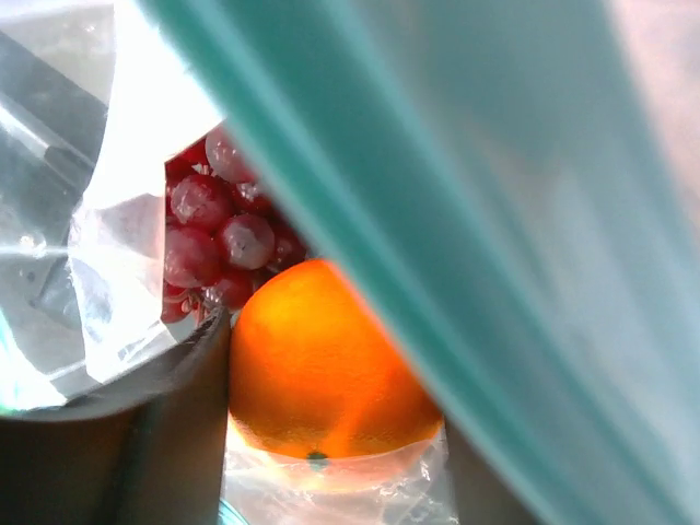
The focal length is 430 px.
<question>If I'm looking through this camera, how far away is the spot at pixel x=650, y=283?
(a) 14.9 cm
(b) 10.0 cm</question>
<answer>a</answer>
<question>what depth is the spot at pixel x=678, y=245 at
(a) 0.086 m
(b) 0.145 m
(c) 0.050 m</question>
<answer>b</answer>
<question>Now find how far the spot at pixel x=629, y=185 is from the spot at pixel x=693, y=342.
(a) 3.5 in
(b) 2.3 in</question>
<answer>b</answer>
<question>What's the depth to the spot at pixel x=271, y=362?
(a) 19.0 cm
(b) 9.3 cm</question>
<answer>b</answer>
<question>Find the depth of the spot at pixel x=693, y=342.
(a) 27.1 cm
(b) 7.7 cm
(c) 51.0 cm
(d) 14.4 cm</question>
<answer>d</answer>
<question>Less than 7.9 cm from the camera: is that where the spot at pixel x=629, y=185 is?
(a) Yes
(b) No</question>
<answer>b</answer>
